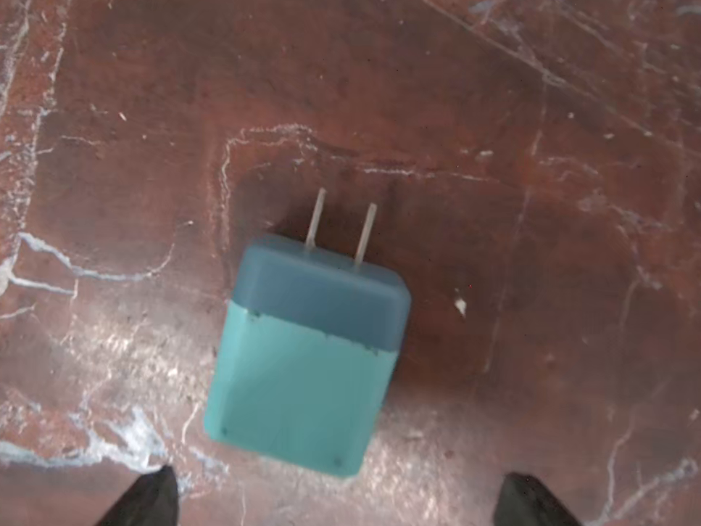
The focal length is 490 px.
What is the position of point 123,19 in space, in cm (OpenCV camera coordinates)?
(-6.3, -6.3, 12.8)

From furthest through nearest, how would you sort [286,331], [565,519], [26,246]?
[26,246], [286,331], [565,519]

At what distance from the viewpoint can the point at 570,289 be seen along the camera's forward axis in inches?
5.58

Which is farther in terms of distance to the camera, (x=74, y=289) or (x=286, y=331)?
(x=74, y=289)

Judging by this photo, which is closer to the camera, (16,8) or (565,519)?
(565,519)

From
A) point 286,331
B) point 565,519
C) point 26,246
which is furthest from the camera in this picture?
point 26,246

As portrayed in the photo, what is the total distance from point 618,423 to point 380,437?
0.225ft

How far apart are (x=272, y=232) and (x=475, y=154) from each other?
61 millimetres

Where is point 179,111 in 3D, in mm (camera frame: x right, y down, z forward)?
(-48, -40, 132)

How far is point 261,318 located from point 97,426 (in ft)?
0.227

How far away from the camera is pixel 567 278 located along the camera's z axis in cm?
14.1

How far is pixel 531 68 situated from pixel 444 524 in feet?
0.406

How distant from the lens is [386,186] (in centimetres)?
13.6

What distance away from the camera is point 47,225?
0.444 feet

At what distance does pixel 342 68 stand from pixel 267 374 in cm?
7.8

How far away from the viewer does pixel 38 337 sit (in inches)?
5.51

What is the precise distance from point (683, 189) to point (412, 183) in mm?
76

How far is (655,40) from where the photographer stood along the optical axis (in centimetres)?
13.3

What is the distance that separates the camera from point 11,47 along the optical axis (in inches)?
5.05

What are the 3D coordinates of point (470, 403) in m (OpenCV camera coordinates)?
(0.034, 0.037, 0.146)

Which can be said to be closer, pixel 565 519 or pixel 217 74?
pixel 565 519

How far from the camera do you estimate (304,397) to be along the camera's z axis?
0.117 metres

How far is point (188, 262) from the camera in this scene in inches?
5.43
